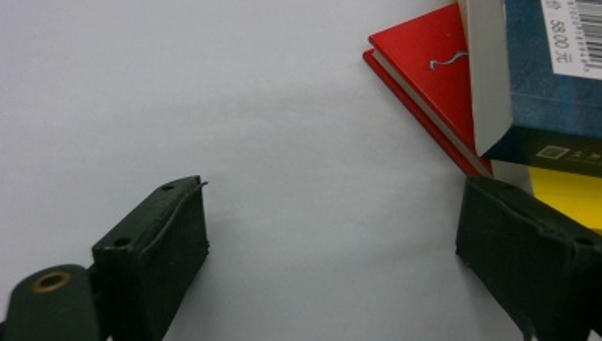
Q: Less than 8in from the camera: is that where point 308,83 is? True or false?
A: True
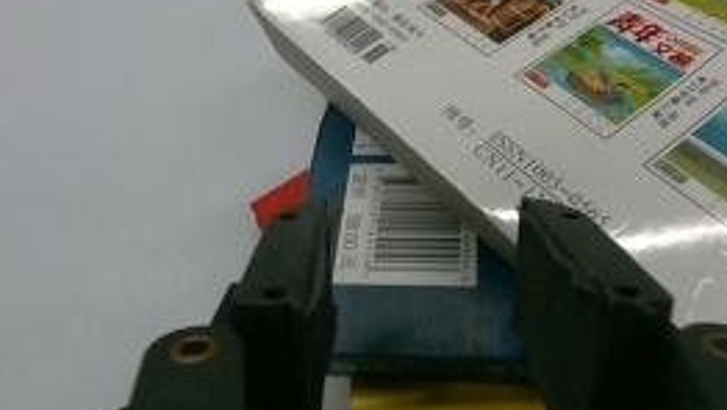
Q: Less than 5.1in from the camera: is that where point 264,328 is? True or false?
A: True
